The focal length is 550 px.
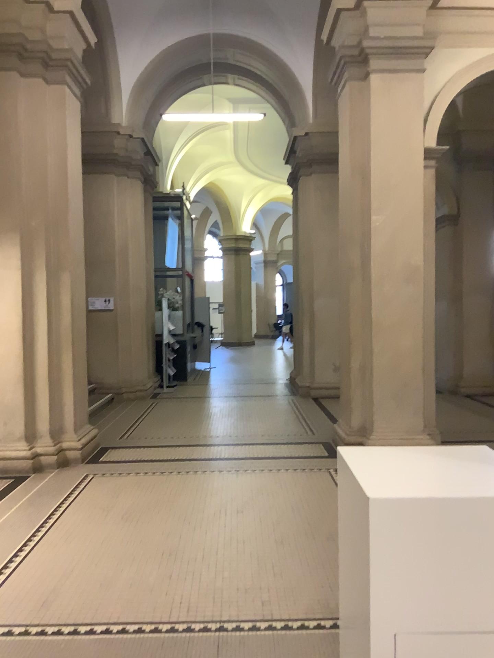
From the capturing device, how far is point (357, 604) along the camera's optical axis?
194 cm

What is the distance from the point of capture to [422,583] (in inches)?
64.3

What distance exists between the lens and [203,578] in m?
3.21

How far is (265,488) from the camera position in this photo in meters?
4.70

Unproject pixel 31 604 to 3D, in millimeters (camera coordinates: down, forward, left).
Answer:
(1514, 2928, 1152)

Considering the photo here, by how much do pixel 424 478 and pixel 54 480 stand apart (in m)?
4.05

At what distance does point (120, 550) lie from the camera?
3586mm

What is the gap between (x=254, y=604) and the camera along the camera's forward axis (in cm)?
292

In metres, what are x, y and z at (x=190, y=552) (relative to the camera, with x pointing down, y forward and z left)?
(1.50, 3.54, 0.36)

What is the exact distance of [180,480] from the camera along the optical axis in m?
4.98

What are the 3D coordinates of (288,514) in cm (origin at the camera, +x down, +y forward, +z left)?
(145, 412, -32)

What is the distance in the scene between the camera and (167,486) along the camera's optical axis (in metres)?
4.85

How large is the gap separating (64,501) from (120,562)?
4.23ft

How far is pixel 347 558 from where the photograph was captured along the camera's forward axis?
6.64 ft

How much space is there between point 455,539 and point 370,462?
0.41m
